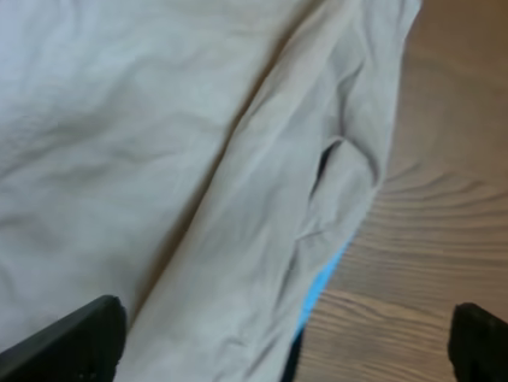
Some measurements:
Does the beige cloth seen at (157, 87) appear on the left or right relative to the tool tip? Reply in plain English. I'm going with left.
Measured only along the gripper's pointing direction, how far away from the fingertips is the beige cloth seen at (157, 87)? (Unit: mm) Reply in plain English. Still 175 mm.
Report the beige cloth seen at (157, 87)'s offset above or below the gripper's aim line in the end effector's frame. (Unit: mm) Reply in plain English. Estimate: 16 mm up.
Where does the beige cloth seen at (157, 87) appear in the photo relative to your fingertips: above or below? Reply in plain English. The beige cloth seen at (157, 87) appears above the fingertips in the photo.
